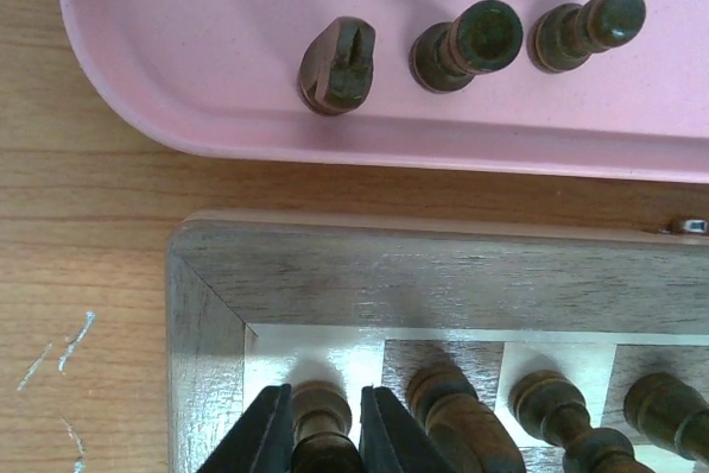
Operator: where's the pink tray at (192,46) from the tool tip, lateral vertical and depth
Robot: The three-part move needed to put the fingertips on the pink tray at (192,46) is 0.034 meters left, 0.068 meters up and 0.053 meters forward.
